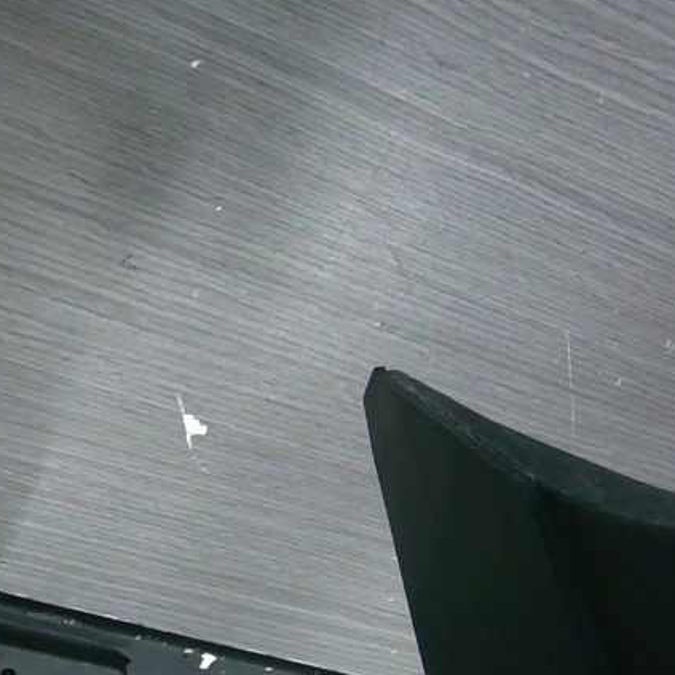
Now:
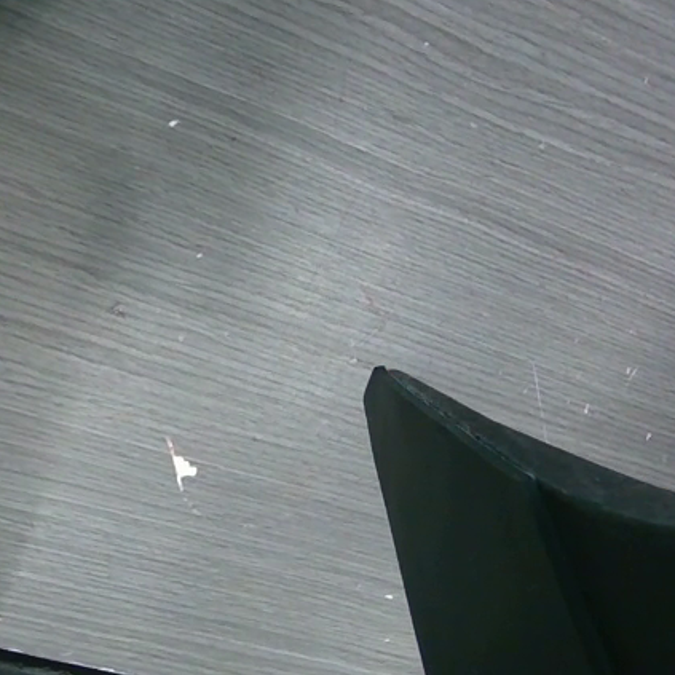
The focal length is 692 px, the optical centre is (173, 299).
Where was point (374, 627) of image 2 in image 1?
[378, 587]
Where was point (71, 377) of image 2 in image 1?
[79, 331]
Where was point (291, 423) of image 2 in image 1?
[307, 385]
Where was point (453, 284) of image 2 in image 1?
[489, 248]
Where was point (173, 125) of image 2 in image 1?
[195, 65]
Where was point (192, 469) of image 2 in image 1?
[202, 428]
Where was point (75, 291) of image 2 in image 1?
[85, 242]
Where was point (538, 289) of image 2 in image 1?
[580, 255]
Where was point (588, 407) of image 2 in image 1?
[620, 380]
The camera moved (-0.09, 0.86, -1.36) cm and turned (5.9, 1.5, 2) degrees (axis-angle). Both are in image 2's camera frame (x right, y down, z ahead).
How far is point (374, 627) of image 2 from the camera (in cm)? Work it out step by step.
In image 1: (378, 587)
Lens distortion: small
Without the rotation = (378, 587) rotated by (-5.9, -1.5, -2) degrees = (380, 664)
Disparity in y = 664 - 627 = 37 px
Pixels from centre = 664 - 299 = 365 px
Depth = (focal length × move down - pixels from centre × move ahead) / disparity = (692 × 0.86 - 365 × (-1.36)) / 37 = (595.12 - (-496.4)) / 37 = 1091.52 / 37 = 29.5 cm
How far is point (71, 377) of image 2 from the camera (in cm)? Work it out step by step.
In image 1: (79, 331)
Lens distortion: small
Without the rotation = (79, 331) rotated by (-5.9, -1.5, -2) degrees = (62, 407)
Disparity in y = 407 - 377 = 30 px
Pixels from centre = 407 - 299 = 108 px
Depth = (focal length × move down - pixels from centre × move ahead) / disparity = (692 × 0.86 - 108 × (-1.36)) / 30 = (595.12 - (-146.88)) / 30 = 742 / 30 = 24.7 cm
